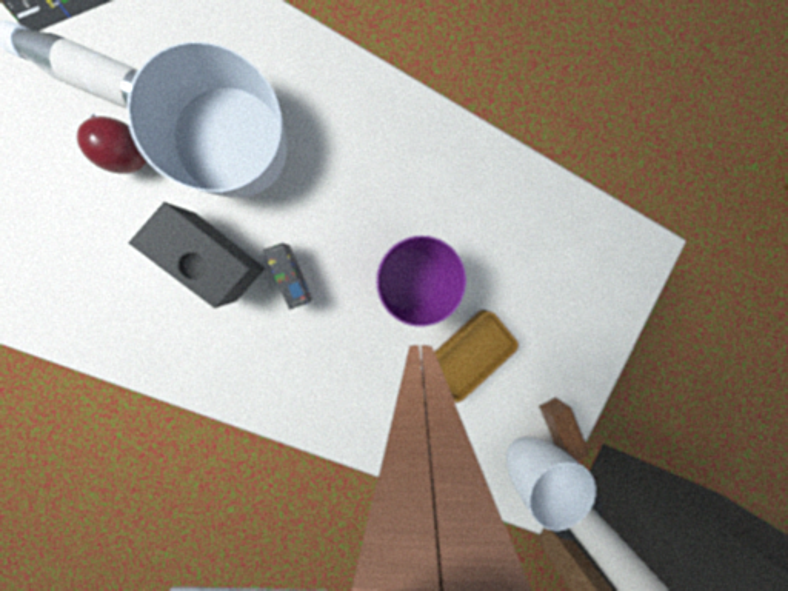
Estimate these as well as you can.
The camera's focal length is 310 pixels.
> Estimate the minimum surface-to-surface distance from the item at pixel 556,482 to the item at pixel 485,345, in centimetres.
10.4 cm
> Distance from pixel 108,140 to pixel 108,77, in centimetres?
6.6 cm
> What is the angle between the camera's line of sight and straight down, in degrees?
9°
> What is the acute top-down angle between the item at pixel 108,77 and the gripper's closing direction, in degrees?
21°
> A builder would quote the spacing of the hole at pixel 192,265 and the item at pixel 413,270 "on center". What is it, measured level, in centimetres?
24.0 cm
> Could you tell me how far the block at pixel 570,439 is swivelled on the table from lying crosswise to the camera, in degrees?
65°
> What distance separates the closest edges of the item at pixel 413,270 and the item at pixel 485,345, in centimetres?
5.6 cm
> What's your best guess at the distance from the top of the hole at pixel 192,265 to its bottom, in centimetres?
1.2 cm
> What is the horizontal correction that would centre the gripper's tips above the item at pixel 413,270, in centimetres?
4.9 cm
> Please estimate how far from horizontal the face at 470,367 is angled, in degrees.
1°
